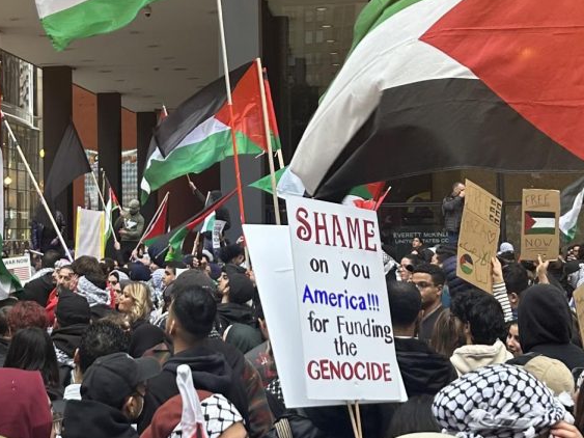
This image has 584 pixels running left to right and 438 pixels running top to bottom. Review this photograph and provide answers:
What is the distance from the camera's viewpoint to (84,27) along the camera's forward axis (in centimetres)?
852

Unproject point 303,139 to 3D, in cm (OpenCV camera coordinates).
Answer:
(6, -43, 624)

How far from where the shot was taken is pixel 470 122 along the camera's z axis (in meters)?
5.80

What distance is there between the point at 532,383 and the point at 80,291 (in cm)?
823

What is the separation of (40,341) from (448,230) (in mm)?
15254

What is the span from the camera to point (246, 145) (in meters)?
12.2

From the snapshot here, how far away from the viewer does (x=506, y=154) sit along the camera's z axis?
5.70m

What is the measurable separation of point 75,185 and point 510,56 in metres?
32.2

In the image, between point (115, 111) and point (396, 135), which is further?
point (115, 111)

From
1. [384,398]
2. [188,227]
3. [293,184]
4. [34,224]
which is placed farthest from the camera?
[34,224]

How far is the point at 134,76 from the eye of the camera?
38872 mm

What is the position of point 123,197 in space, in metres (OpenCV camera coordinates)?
(-8.27, -1.05, 56.23)

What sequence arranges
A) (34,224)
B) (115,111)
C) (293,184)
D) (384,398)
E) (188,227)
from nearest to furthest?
(384,398)
(293,184)
(188,227)
(34,224)
(115,111)

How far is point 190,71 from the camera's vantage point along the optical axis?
3793cm

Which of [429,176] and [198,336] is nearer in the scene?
[198,336]

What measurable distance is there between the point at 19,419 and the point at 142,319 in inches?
200

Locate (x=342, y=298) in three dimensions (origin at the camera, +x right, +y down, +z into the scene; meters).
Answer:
(0.20, 0.32, 4.61)

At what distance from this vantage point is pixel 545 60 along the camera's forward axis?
232 inches

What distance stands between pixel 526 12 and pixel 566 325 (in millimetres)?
2073

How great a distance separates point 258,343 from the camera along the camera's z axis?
316 inches

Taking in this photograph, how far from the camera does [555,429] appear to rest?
3.87m

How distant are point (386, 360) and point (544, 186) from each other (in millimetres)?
23213

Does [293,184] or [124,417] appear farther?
[293,184]
